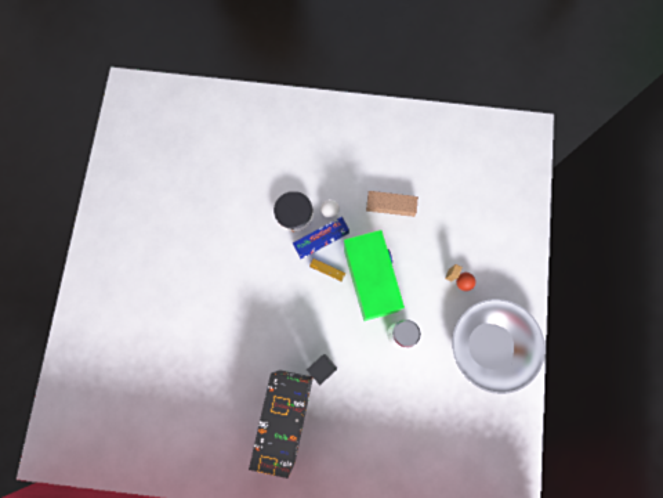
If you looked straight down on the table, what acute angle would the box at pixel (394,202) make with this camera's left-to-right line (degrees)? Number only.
7
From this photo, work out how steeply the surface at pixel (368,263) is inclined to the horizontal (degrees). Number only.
0
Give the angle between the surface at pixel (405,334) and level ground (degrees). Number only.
0
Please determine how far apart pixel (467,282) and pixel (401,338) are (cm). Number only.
21.1
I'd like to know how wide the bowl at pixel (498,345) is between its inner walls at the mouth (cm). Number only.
17.9
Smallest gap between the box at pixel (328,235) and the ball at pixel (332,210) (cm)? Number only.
1.3
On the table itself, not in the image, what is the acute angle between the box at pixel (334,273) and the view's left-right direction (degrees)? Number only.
26
